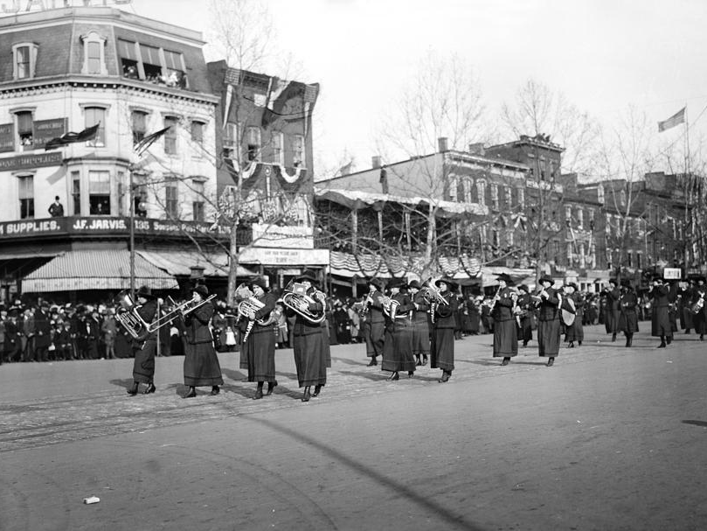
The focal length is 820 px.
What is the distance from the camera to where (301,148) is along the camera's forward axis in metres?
43.1

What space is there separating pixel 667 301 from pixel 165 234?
21175 mm

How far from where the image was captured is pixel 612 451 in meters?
7.70

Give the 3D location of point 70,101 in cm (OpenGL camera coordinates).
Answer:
(-1200, 693, -3495)

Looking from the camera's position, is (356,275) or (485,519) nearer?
(485,519)

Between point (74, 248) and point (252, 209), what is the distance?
294 inches

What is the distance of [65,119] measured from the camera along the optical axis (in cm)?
3483

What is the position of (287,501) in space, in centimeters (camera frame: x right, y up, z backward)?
(-51, -185, -643)

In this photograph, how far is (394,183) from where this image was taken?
174 ft

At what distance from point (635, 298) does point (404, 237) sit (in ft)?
69.6

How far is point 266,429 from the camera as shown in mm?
10073

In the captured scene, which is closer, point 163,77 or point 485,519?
point 485,519

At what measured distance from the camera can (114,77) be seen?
35.2 meters

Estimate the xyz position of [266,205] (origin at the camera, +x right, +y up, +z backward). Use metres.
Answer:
(-3.92, 2.73, -37.26)

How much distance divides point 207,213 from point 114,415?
26.8 meters

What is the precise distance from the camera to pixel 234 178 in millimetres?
39647

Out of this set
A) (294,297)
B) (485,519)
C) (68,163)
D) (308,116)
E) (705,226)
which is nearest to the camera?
(485,519)

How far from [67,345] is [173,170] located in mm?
13304

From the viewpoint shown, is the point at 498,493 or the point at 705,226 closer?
the point at 498,493

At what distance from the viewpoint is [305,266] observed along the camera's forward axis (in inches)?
1513

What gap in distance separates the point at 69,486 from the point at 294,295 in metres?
5.93

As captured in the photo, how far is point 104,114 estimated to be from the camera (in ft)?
117

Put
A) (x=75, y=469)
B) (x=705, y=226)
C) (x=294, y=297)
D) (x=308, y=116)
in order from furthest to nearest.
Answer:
(x=705, y=226), (x=308, y=116), (x=294, y=297), (x=75, y=469)
